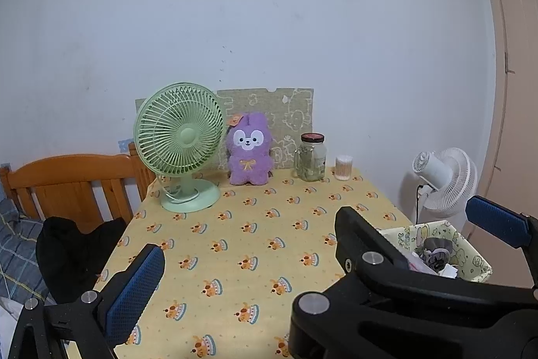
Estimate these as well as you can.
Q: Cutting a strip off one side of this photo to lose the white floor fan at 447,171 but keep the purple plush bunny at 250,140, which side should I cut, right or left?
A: right
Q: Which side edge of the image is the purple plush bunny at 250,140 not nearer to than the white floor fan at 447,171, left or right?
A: right
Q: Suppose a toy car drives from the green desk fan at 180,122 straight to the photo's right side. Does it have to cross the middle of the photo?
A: yes
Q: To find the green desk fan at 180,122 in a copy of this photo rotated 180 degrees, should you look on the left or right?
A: right
